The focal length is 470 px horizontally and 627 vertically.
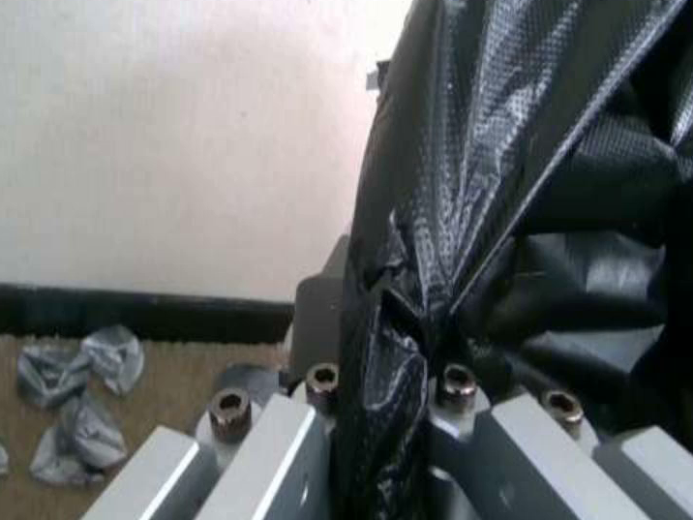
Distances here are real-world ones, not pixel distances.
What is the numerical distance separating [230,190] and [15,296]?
0.690 feet

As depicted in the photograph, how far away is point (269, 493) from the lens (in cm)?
7.5

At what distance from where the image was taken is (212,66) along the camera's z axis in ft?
1.136

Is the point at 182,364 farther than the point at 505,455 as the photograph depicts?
Yes

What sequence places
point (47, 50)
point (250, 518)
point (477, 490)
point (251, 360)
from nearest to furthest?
1. point (250, 518)
2. point (477, 490)
3. point (47, 50)
4. point (251, 360)

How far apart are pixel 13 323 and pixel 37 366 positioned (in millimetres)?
38

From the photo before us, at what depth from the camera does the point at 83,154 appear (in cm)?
35.7

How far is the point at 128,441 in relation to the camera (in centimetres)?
43.9

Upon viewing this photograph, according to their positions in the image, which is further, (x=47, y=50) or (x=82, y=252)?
(x=82, y=252)

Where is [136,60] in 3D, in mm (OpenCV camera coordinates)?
(-146, -105, 326)

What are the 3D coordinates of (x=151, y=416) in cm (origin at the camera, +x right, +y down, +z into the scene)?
(-19.3, 11.7, 46.3)

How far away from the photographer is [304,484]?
0.289 ft

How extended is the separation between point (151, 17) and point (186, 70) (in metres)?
0.037

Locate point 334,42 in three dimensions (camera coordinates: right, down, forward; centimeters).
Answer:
(-0.9, -12.4, 36.4)

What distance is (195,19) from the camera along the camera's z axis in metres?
0.322

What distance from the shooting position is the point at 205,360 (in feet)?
1.708

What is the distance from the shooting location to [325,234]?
495 millimetres

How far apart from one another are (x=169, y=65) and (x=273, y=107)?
8.4 centimetres

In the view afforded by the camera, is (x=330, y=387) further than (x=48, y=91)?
No

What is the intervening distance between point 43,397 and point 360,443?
436 mm

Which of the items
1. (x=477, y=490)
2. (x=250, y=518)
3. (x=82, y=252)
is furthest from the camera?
(x=82, y=252)

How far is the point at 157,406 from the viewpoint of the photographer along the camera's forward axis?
1.540 ft

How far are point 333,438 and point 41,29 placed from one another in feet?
1.007
